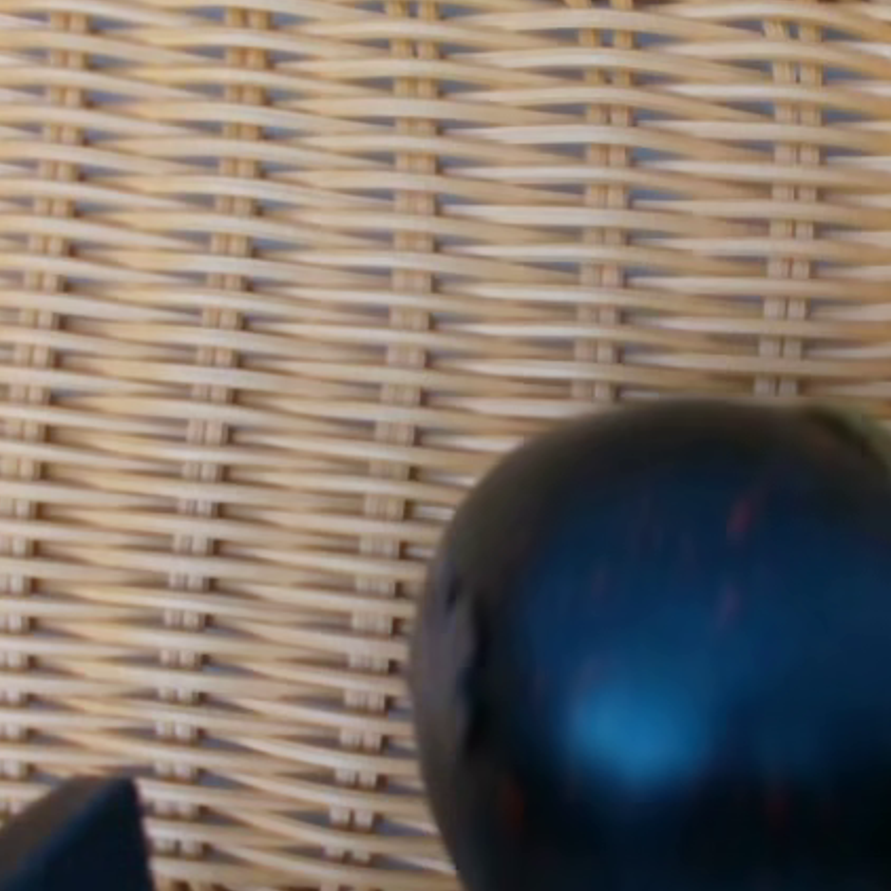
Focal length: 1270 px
[request] With the dark fruit at pixel (x=721, y=693) as the fixed target, is the tan basket at pixel (x=269, y=256) moved down or up in the image?
[reply] down
[request] On which side of the tan basket at pixel (x=269, y=256) does the gripper appear in the picture, right or left?
[reply] right
[request] In the photo, is the dark fruit at pixel (x=721, y=693) right or left of the tan basket at pixel (x=269, y=256)?
[reply] right
[request] compared to the tan basket at pixel (x=269, y=256), is the dark fruit at pixel (x=721, y=693) farther from or closer to the camera?
[reply] closer
